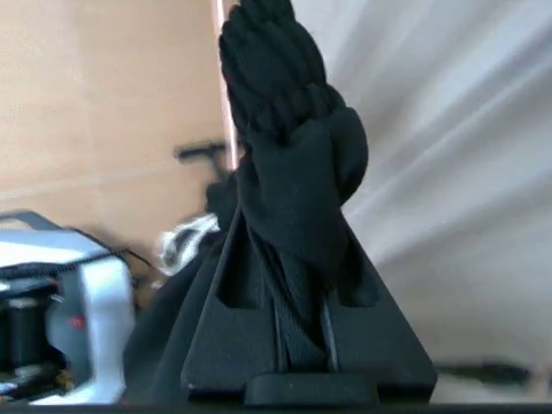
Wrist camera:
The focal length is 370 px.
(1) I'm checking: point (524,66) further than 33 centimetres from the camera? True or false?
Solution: True
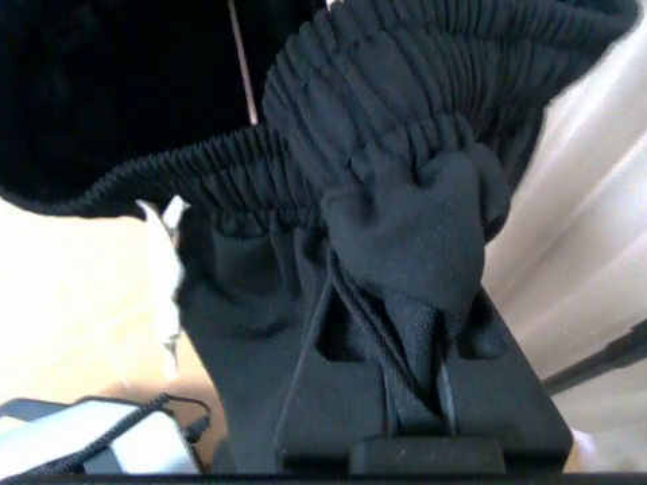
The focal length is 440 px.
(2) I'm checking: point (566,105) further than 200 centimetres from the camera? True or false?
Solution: False
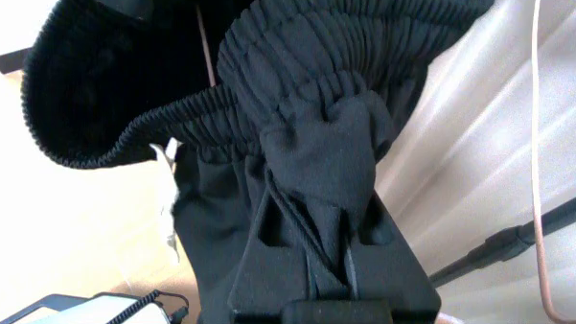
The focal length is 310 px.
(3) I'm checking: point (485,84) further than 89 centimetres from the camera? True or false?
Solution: False
